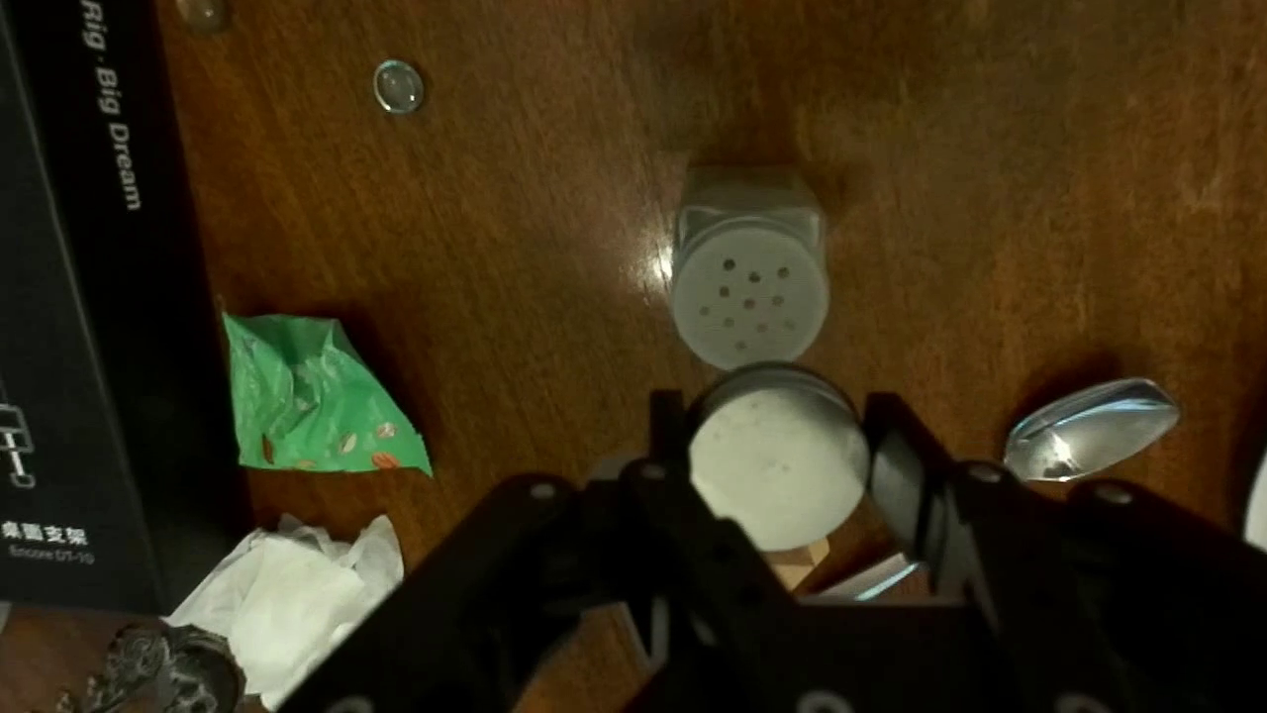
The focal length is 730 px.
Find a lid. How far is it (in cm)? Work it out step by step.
Position in the image: (779, 464)
Opposite edges: (706, 396), (852, 512)
Size in pixels = √((852 − 706)² + (512 − 396)²) = 186 px
True size ≈ 4.3 cm
Distance = focal length × true size / size in pixels = 730 × 4.3 / 186 = 16.9 cm
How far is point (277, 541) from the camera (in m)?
0.345
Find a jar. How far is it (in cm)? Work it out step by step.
Position in the image: (749, 281)
Opposite edges: (671, 268), (826, 268)
Size in pixels = 826 − 671 = 155 px
True size ≈ 3.8 cm
Distance = focal length × true size / size in pixels = 730 × 3.8 / 155 = 17.9 cm
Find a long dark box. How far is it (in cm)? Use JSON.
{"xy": [109, 318], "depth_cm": 26.2}
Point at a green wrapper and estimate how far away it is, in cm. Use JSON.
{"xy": [318, 401], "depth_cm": 29.7}
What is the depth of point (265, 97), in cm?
28.0
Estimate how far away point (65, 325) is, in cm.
25.4
